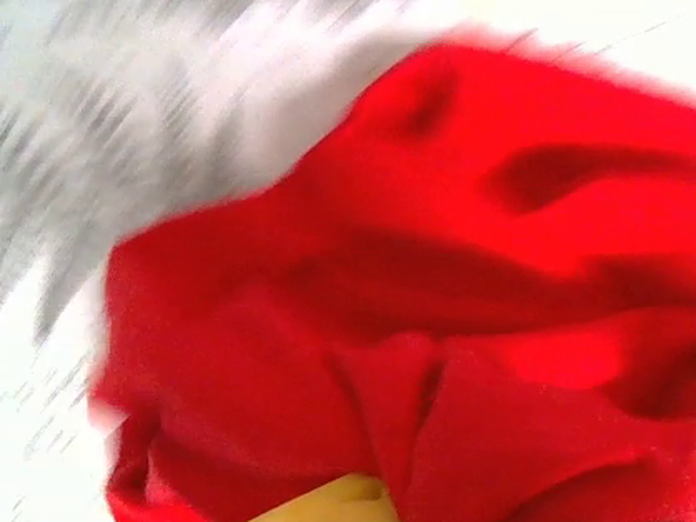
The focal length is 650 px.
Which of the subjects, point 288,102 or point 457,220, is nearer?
point 457,220

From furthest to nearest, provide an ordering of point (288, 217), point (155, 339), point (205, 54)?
point (205, 54) > point (288, 217) > point (155, 339)

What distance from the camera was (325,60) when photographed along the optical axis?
0.260 meters

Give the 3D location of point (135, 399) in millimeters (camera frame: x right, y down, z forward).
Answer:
(-65, 43, 207)

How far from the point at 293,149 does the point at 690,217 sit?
0.512 feet

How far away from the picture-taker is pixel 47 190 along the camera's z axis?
0.789ft

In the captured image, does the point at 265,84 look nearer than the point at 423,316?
No

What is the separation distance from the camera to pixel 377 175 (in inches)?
9.08

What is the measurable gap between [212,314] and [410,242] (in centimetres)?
7.0

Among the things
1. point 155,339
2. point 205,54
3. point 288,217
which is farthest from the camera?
point 205,54

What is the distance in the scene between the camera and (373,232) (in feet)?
0.746

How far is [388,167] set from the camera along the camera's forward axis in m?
0.232

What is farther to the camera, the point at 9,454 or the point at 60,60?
the point at 60,60

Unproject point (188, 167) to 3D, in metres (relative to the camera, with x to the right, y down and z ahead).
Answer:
(-0.059, -0.035, 0.248)

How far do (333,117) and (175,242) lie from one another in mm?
78

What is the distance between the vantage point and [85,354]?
0.234m

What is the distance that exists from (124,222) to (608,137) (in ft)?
0.625

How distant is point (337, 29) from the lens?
0.263 metres

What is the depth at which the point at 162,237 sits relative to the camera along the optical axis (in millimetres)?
233

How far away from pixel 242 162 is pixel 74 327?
0.083 meters

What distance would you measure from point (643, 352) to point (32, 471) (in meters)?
0.214

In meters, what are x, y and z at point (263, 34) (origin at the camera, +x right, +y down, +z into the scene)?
(-0.033, -0.089, 0.259)

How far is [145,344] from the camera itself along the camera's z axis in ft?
0.694
